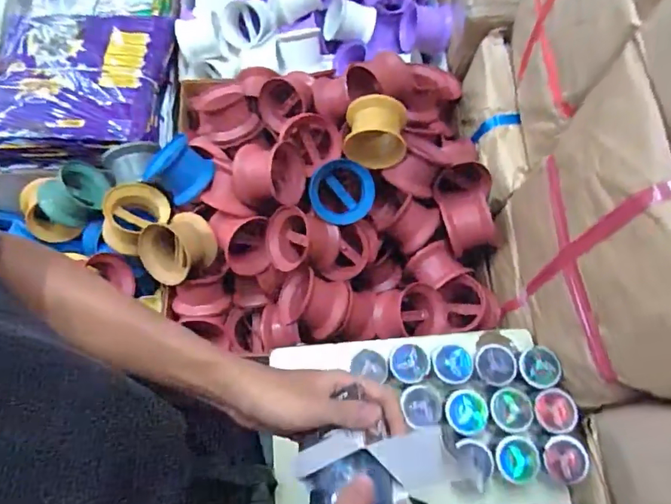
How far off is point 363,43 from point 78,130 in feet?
2.096

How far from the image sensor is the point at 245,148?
83.8 centimetres

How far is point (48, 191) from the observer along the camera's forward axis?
929 mm

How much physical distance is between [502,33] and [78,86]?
882 mm

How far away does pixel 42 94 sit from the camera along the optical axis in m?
0.992

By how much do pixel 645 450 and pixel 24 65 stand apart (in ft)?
4.200

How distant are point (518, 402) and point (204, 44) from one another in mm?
1002

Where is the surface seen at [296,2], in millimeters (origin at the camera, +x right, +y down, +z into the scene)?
(-92, -594, 1134)

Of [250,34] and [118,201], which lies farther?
[250,34]

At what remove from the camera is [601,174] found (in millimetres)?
536

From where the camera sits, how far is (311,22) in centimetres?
115.3

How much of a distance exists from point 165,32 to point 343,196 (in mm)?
632

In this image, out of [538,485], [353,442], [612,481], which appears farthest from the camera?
[538,485]

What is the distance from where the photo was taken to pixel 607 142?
1.781 ft

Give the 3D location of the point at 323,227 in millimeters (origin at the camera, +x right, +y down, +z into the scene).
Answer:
(-20, -42, 826)

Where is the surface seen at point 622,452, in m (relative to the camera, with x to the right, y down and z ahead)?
(0.335, 0.233, 0.555)

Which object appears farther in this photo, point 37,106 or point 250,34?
point 250,34

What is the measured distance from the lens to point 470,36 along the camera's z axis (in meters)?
1.004

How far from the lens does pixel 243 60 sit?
1143 mm

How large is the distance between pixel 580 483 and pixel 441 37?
36.92 inches

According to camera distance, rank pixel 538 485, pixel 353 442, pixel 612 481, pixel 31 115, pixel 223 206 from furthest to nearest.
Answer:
pixel 31 115, pixel 223 206, pixel 538 485, pixel 612 481, pixel 353 442

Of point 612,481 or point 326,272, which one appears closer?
point 612,481

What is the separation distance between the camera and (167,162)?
870 millimetres
